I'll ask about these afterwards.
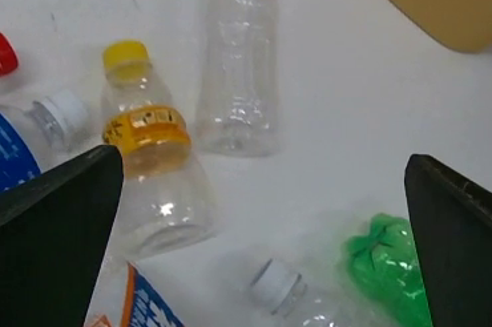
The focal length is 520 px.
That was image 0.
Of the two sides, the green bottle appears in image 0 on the right.
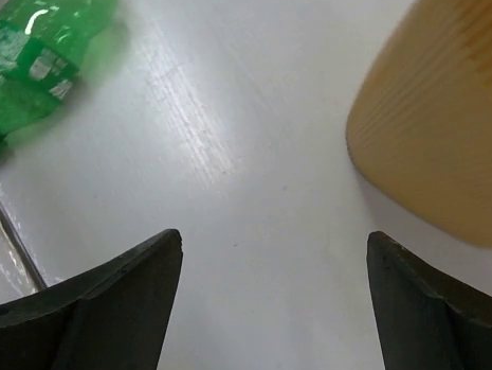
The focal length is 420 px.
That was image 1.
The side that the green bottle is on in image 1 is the left.
